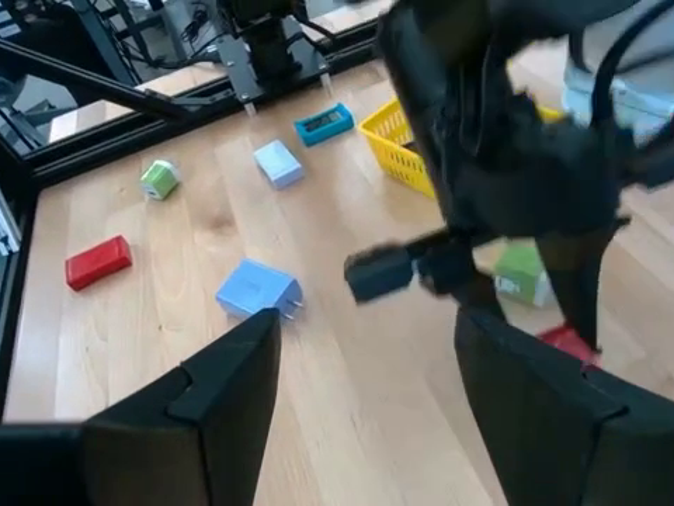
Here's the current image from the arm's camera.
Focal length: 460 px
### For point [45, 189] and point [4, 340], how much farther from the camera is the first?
15.7 centimeters

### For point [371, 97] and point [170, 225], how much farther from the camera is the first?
7.5 centimeters

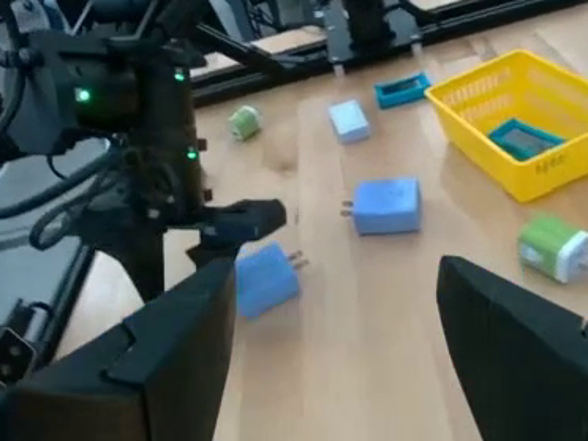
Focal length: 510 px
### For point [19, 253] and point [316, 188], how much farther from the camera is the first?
163.0 centimeters

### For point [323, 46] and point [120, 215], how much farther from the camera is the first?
38.7 centimeters

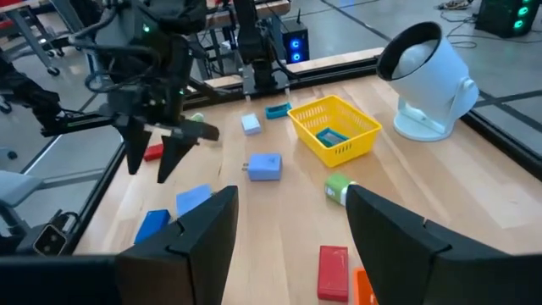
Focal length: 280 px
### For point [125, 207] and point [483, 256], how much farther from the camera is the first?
43.3 centimeters

